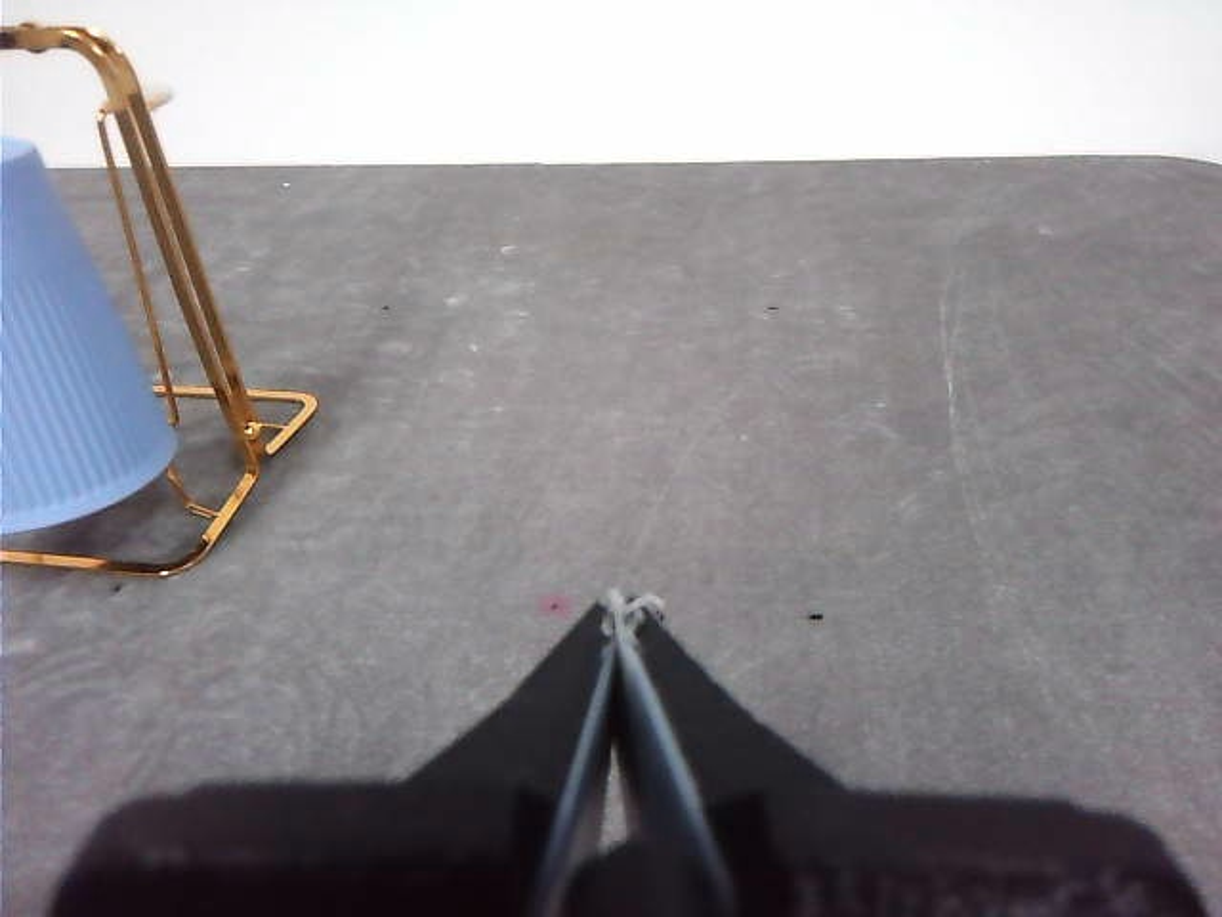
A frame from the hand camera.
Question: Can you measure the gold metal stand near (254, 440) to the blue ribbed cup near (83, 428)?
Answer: Roughly 9 cm.

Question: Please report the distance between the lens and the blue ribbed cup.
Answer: Roughly 27 cm.

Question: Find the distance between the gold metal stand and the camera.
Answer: Roughly 36 cm.

